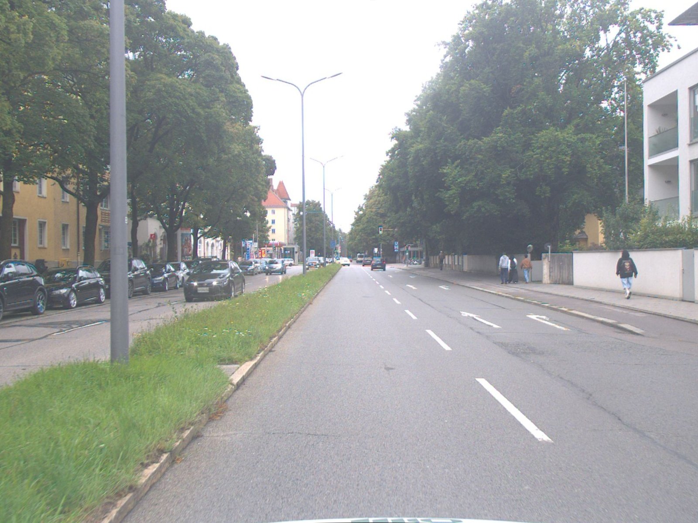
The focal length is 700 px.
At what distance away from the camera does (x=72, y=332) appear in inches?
631

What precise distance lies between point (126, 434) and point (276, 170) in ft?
239

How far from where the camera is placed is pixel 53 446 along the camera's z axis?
4.40 metres

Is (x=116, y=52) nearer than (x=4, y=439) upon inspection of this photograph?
No

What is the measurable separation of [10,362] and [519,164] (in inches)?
1398

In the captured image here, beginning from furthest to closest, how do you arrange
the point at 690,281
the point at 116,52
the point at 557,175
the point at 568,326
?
the point at 557,175, the point at 690,281, the point at 568,326, the point at 116,52

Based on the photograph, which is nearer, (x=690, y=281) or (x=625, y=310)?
(x=625, y=310)

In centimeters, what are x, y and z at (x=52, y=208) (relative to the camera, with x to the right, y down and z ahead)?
(-1928, -326, 4642)

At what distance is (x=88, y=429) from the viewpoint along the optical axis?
5112 millimetres

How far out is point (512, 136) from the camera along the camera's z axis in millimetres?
40515

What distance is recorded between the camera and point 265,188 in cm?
6875

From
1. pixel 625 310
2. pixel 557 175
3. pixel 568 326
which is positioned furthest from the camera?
pixel 557 175

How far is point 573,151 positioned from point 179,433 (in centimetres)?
3680

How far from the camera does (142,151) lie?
37286 millimetres

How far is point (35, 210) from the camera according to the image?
44.0 metres

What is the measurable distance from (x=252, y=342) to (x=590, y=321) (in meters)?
11.0

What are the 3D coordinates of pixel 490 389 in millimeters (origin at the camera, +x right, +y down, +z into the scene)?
(1654, 1430, 8184)

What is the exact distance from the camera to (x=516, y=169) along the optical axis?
41968 mm

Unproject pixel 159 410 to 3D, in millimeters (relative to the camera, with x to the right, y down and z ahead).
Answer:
(-1419, 1067, 5342)

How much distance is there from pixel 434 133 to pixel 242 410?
40318 mm

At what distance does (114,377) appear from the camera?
6560mm

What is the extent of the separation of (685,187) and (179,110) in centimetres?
2170
